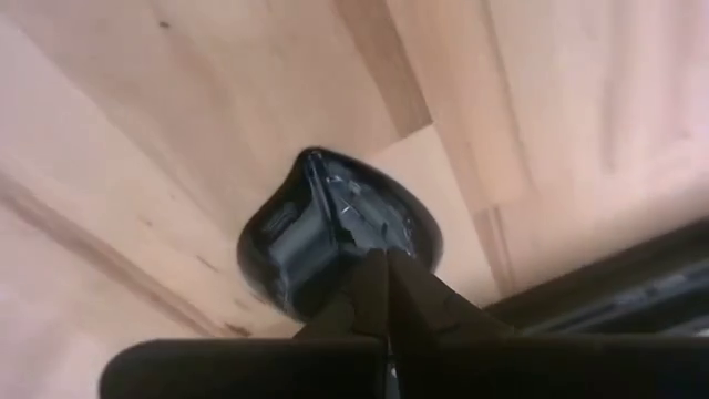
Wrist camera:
Distance from camera: which is greater, pixel (369, 310) or pixel (63, 169)?
Options: pixel (369, 310) | pixel (63, 169)
pixel (63, 169)
Please report the distance between the lens and pixel (182, 207).
Options: 227 mm | 136 mm
136 mm
nearer the camera? pixel (431, 184) or pixel (90, 344)
Options: pixel (90, 344) | pixel (431, 184)
pixel (431, 184)
What is the Euclidean distance between pixel (369, 310) and pixel (90, 344)?
Options: 294 mm | 181 mm | 112 mm
181 mm
What's the distance to pixel (34, 125) from the camera position?
Options: 59 mm | 111 mm
111 mm
